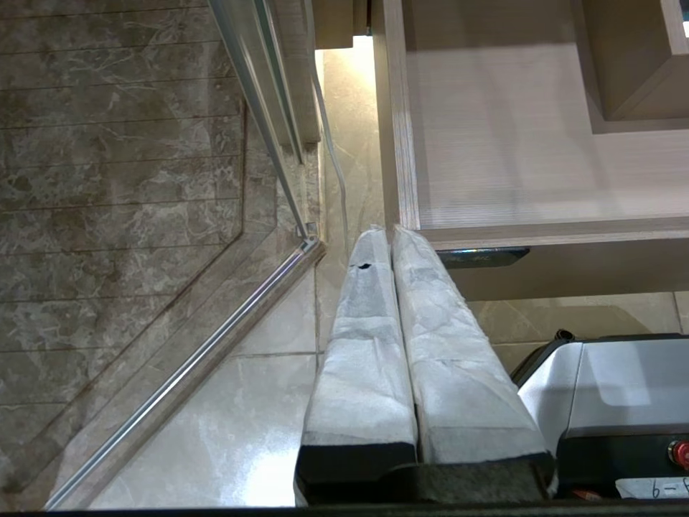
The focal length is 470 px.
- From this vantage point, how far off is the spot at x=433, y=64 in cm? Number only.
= 54.5
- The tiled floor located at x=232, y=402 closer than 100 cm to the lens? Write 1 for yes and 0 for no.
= 1
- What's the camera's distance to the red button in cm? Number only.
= 44.8
